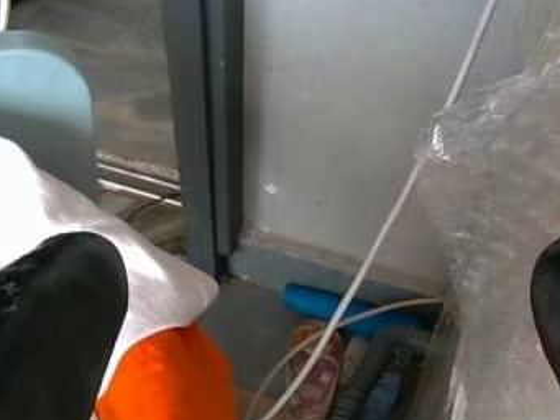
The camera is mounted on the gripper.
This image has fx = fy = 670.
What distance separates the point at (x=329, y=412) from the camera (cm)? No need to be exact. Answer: 89 cm
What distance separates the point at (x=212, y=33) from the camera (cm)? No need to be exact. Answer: 78 cm
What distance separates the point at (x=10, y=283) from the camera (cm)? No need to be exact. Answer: 8 cm
